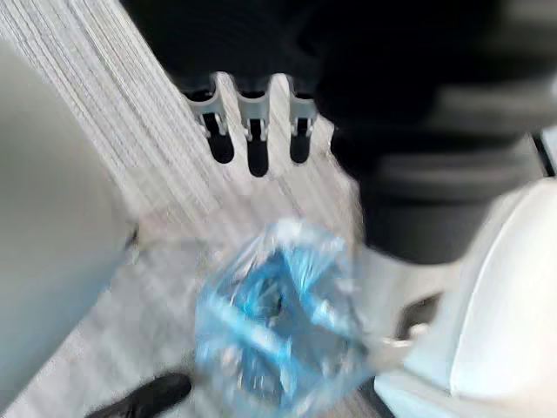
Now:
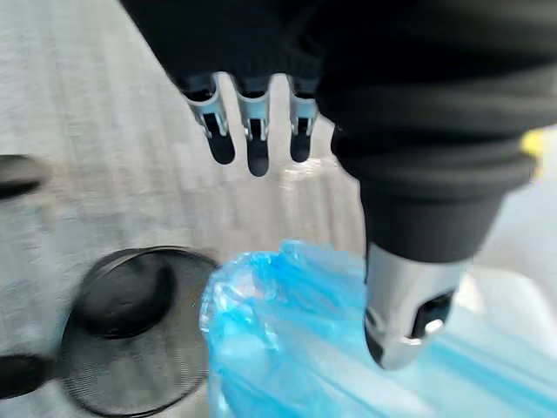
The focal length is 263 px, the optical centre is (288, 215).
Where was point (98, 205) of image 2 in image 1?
[181, 238]
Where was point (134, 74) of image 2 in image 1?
[168, 116]
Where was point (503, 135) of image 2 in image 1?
on the gripper
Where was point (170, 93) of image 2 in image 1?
hidden
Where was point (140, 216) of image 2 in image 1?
[215, 236]
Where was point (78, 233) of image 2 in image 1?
[175, 266]
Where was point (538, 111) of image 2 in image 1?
on the gripper
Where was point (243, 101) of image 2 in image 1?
on the gripper
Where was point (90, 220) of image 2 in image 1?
[180, 252]
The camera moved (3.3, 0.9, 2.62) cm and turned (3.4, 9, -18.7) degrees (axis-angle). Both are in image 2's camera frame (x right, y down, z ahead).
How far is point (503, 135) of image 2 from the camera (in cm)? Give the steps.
In image 1: it moves with the camera, so can't triangulate
Depth ≈ 4.2 cm
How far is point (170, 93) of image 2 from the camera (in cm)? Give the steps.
In image 1: hidden, so can't triangulate
Depth ≈ 56.9 cm
